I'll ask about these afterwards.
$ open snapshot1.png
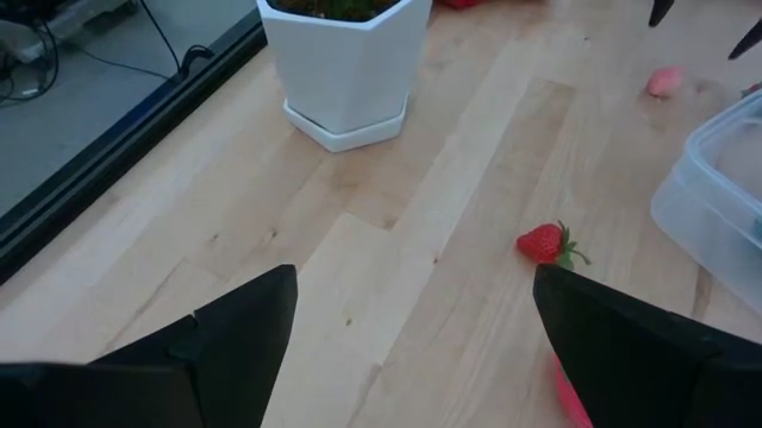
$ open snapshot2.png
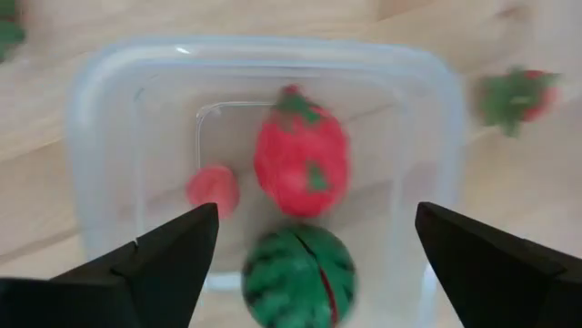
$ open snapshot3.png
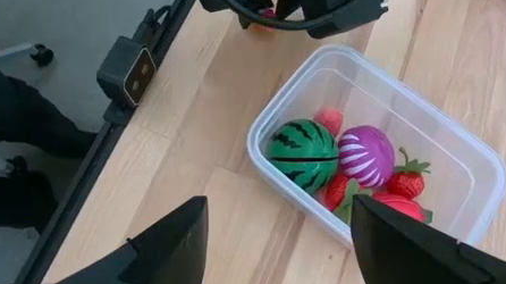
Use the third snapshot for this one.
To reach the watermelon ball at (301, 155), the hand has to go right.
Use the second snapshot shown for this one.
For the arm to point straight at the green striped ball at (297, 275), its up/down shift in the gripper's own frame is 4cm down.
